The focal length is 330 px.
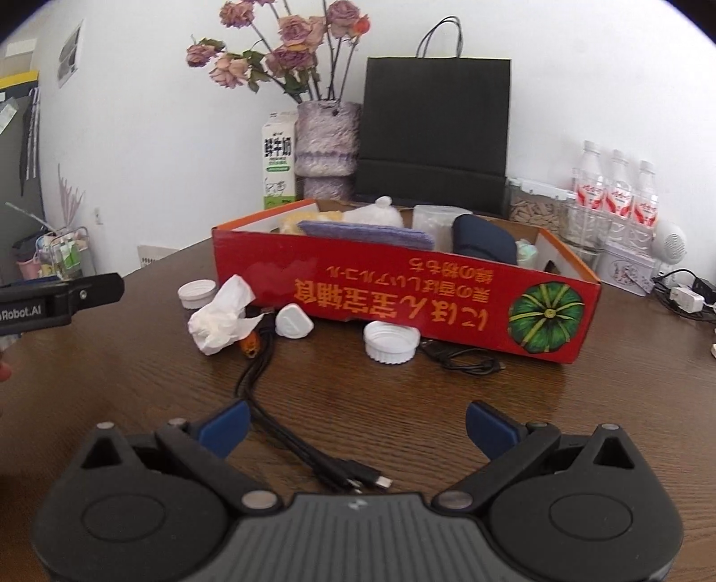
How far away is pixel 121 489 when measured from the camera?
4.8cm

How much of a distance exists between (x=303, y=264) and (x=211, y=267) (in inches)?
8.53

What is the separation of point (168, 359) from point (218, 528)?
231 mm

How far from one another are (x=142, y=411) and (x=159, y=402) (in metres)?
0.015

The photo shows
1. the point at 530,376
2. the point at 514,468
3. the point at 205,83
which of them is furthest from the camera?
the point at 205,83

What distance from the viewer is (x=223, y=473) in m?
0.062

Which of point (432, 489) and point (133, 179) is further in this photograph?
point (133, 179)

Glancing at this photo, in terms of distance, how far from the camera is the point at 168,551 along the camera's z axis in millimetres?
37

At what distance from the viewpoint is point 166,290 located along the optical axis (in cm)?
35.2

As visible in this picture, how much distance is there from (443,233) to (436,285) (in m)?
0.119

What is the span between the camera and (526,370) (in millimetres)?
235

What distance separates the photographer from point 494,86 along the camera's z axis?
381 mm

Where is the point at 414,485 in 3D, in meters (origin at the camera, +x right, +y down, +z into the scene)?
(0.028, 0.082, 0.153)

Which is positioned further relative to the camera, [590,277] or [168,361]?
[168,361]

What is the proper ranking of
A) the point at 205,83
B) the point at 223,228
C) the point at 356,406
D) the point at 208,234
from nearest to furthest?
the point at 356,406 < the point at 223,228 < the point at 205,83 < the point at 208,234

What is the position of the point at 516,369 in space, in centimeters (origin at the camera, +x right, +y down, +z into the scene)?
(12.2, 3.5, 23.6)

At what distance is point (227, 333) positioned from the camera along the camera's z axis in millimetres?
234

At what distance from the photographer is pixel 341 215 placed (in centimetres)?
36.9

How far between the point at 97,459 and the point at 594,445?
0.422ft

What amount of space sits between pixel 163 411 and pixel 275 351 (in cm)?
9.8

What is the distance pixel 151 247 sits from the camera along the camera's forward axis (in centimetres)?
106.3

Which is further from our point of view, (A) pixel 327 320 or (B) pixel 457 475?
(A) pixel 327 320

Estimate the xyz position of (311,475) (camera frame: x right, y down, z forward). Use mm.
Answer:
(-24, 78, 157)
